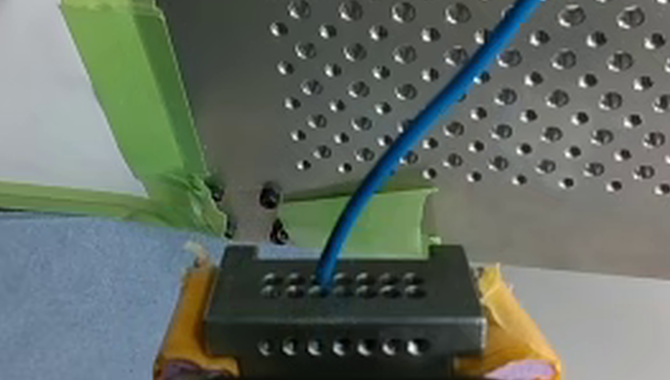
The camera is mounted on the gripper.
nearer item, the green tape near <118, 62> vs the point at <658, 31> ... the point at <658, 31>
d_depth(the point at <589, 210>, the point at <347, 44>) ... 53 millimeters
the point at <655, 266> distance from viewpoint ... 393 millimeters
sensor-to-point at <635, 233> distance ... 376 millimeters
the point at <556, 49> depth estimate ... 301 millimeters
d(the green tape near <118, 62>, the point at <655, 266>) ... 282 millimeters
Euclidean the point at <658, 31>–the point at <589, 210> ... 107 millimeters
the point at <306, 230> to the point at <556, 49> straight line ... 167 millimeters
